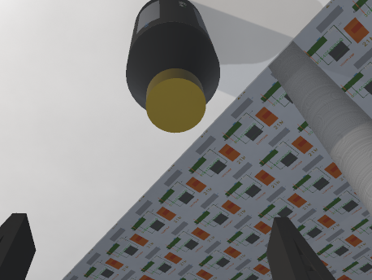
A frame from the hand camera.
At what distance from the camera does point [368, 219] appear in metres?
1.7

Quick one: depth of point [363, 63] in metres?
1.3

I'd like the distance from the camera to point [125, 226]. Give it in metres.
1.6

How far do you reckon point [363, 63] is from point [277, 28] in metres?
1.1

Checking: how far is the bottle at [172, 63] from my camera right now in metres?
0.2

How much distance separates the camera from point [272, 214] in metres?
1.6

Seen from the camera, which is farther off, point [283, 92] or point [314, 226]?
point [314, 226]

